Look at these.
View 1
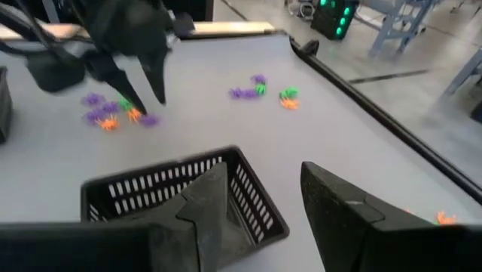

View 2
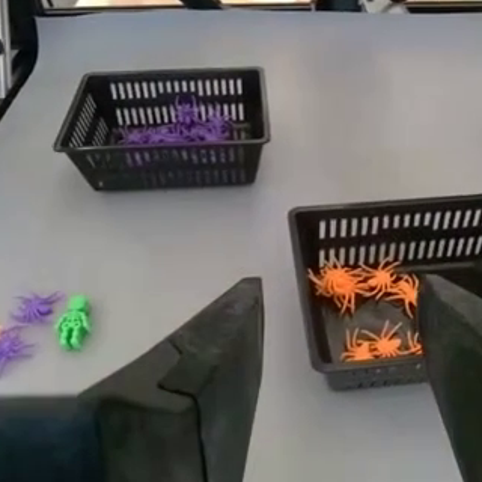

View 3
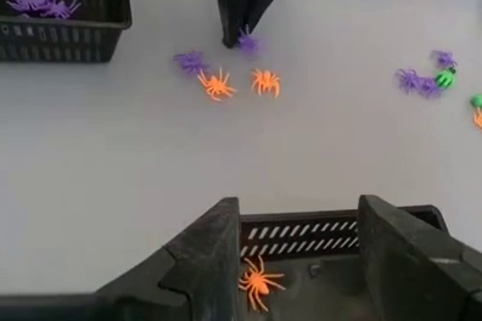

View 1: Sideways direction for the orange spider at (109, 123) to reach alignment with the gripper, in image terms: right.
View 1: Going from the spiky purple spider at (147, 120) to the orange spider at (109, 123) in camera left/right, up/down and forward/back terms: 5cm left, 1cm down and 2cm back.
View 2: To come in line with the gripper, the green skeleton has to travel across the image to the right.
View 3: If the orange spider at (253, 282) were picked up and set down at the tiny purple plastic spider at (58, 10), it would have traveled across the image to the left.
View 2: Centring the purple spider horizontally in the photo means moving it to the right.
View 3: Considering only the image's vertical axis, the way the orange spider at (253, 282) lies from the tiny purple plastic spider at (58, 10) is down.
